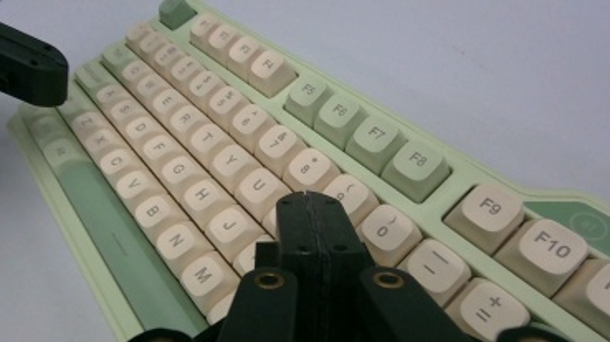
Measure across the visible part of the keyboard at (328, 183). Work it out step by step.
Physical size ≈ 24.8 cm
Opposite edges: (29, 162), (603, 203)
Size in pixels = √((603 − 29)² + (203 − 162)²) = 575 px
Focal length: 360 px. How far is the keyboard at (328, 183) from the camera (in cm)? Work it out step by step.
Depth = focal length × physical size / size in pixels = 360 × 24.8 / 575 = 15.5 cm
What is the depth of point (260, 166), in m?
0.151
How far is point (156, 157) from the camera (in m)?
0.162
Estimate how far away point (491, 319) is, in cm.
10.0
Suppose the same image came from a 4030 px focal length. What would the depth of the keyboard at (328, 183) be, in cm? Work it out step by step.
Depth = focal length × physical size / size in pixels = 4030 × 24.8 / 575 = 173.8 cm
